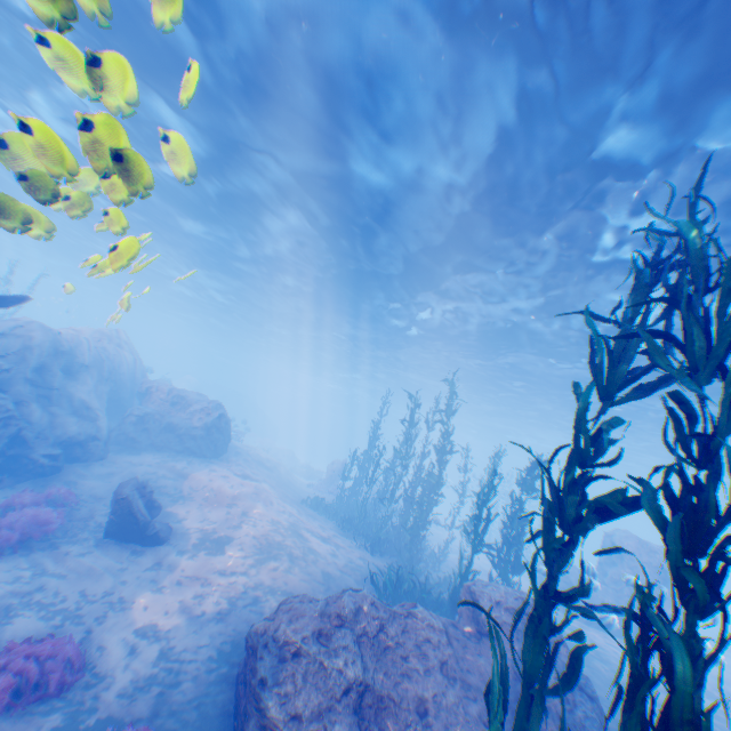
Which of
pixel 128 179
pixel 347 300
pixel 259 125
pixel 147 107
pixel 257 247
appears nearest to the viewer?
pixel 128 179

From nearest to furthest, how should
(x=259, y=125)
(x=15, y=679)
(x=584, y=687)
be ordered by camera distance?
1. (x=15, y=679)
2. (x=584, y=687)
3. (x=259, y=125)

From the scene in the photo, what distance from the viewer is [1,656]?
6414mm

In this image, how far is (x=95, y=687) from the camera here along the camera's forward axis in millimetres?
6645

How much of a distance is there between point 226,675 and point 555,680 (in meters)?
6.19

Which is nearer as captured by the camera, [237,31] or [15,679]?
[15,679]

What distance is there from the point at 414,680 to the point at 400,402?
46610 millimetres

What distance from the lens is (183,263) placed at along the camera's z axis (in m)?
28.8

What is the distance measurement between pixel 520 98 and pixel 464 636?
12439 mm

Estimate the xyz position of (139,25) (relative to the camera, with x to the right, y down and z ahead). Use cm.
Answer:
(-658, -991, 1066)

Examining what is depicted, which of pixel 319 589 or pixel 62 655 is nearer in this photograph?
pixel 62 655

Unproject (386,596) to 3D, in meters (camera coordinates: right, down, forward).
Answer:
(0.61, 6.69, 10.58)

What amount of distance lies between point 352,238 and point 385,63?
26.9 ft

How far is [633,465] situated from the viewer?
131 feet

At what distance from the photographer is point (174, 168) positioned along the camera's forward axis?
5297mm

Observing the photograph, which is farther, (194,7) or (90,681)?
(194,7)

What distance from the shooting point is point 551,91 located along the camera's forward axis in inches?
338

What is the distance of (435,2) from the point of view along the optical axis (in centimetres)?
776

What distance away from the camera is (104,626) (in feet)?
25.6

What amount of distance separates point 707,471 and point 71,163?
6974 millimetres

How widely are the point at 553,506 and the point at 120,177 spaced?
6086mm

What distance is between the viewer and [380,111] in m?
10.6

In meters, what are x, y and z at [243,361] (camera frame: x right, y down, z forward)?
(-22.92, -0.75, 68.88)
